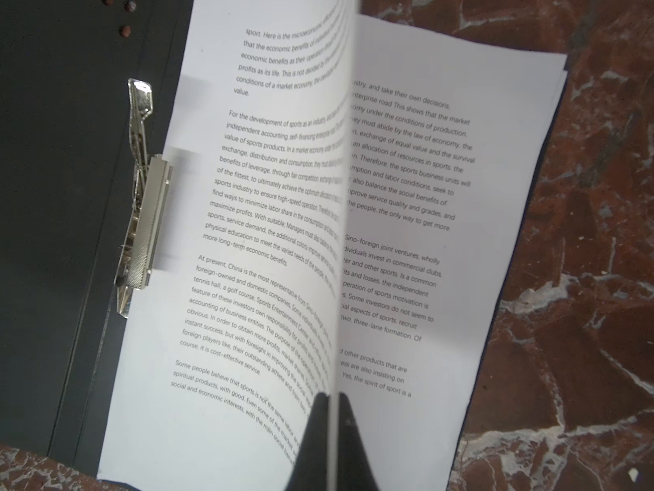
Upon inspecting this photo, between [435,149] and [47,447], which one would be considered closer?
[435,149]

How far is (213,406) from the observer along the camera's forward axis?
175 mm

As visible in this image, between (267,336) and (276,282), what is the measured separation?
0.03 m

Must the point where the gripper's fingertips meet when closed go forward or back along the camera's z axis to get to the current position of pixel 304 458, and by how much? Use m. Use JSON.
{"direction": "back", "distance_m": 0.028}

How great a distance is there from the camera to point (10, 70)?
0.596 ft

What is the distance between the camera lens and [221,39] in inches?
6.58

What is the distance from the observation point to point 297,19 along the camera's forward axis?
16.4 cm

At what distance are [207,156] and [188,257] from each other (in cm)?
5.9

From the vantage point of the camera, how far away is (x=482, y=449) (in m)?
0.17

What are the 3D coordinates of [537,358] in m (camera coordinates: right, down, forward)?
(0.127, 0.064, 0.167)

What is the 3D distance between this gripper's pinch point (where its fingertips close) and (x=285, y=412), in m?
0.09

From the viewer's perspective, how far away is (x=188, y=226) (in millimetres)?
171

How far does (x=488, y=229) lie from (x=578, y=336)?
8.2cm

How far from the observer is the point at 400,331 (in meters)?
0.17

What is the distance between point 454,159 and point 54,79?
0.26 metres

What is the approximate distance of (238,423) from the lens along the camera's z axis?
0.17m

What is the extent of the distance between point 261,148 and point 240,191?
2.8 centimetres

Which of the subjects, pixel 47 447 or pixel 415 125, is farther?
pixel 47 447

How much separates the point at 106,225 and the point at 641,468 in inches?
14.13

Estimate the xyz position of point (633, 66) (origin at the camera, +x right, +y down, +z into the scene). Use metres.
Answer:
(0.178, -0.097, 0.162)

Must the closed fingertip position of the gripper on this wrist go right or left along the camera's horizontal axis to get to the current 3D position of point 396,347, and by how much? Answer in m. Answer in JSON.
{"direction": "right", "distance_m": 0.043}

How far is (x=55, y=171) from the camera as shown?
7.13 inches

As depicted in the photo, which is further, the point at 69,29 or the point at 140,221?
the point at 69,29

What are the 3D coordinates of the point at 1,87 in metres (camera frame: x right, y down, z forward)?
(-0.213, -0.097, 0.182)

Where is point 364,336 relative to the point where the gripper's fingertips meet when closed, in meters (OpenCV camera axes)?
(0.024, 0.001, 0.074)
